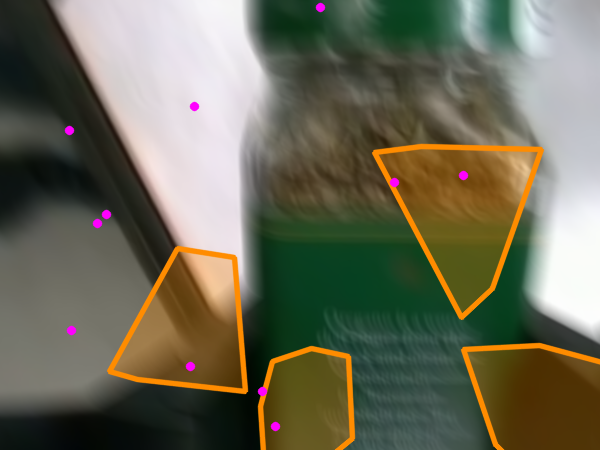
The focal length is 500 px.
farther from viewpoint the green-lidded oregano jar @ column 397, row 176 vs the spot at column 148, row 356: spot at column 148, row 356
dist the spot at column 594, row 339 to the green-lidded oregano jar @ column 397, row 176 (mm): 42
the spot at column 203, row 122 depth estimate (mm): 214
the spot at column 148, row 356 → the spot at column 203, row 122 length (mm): 121
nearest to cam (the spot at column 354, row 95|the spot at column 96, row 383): spot at column 354, row 95
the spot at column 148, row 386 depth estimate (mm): 64
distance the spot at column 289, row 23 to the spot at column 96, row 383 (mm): 248
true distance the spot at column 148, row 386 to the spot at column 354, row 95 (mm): 48
